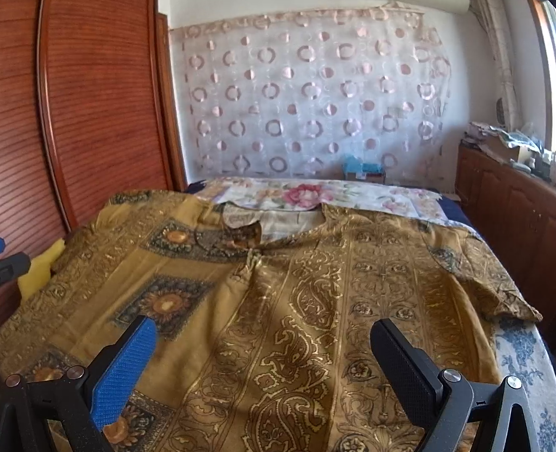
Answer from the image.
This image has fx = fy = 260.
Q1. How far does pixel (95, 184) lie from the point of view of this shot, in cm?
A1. Approximately 82.1 centimeters.

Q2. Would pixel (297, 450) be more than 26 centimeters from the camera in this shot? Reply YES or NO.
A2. NO

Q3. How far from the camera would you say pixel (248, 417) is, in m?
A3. Around 0.138 meters.

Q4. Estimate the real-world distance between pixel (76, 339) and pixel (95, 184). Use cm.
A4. I'd say 85.5 centimeters.

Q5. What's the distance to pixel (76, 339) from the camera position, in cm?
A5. Its depth is about 19.0 centimeters.

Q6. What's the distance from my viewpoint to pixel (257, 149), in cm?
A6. The camera is 210.9 centimeters from pixel (257, 149).

